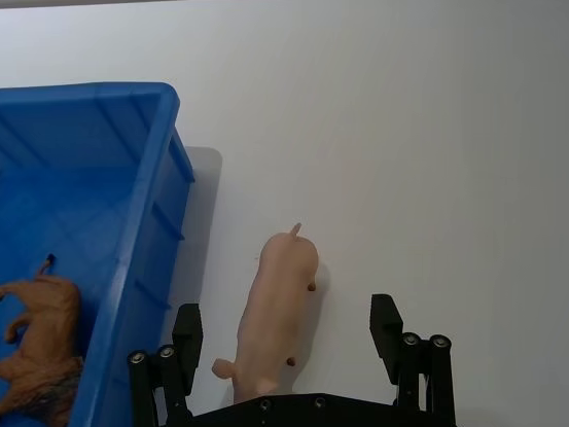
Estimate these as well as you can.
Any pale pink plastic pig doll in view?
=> yes
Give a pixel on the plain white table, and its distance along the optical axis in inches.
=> (441, 147), 11.7 in
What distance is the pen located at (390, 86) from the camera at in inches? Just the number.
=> not found
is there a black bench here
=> no
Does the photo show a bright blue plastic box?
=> yes
